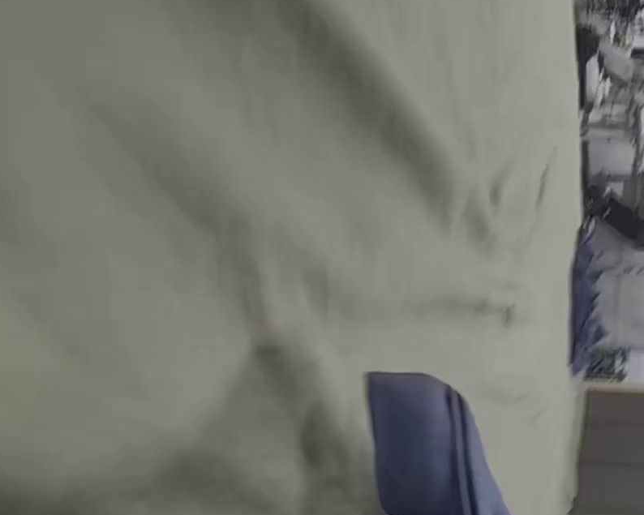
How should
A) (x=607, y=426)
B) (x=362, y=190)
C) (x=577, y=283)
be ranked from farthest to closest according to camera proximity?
1. (x=607, y=426)
2. (x=577, y=283)
3. (x=362, y=190)

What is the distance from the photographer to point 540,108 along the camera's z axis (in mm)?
421

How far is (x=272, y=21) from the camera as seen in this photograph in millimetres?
106

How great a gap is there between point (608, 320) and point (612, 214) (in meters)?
0.93

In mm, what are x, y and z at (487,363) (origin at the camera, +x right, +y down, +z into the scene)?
(105, 68, 278)

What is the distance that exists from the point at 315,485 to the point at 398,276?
0.269 feet

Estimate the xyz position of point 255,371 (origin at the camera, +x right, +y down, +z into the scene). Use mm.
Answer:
(-16, 25, 105)

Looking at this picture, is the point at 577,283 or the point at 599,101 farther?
the point at 599,101

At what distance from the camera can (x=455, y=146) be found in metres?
0.21

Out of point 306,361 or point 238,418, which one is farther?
point 306,361

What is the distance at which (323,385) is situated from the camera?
127 millimetres

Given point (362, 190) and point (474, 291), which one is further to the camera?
point (474, 291)

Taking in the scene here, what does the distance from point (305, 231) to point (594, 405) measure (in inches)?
61.43

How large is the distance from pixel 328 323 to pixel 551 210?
0.47 meters

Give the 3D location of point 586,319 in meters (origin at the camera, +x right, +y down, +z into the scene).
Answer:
(0.537, 0.117, 0.827)

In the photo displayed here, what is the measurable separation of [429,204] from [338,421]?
10.1 centimetres

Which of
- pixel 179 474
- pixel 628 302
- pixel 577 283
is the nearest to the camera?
pixel 179 474

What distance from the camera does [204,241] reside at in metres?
0.10

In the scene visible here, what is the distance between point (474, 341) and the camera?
0.26 m

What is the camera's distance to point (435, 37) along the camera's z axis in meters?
0.19

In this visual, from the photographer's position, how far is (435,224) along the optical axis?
0.654ft

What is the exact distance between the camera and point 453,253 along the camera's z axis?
8.70 inches

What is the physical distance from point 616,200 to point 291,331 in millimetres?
3034
